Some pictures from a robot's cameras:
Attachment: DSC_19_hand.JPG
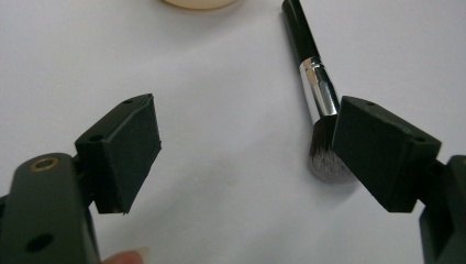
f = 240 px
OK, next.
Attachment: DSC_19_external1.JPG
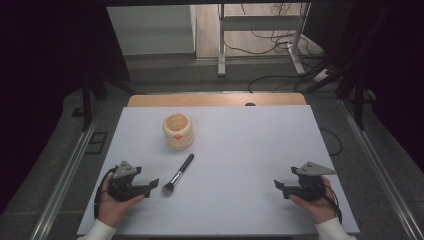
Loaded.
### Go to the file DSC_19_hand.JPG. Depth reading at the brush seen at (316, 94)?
I'd estimate 6 inches.

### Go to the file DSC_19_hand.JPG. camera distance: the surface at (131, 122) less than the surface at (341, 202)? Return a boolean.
true

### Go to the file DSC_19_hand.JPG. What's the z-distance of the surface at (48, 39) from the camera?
The depth is 7 inches.

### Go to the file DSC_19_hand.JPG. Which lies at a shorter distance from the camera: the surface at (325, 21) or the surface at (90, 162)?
That's the surface at (90, 162).

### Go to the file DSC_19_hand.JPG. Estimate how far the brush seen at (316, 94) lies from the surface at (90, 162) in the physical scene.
About 5 inches.

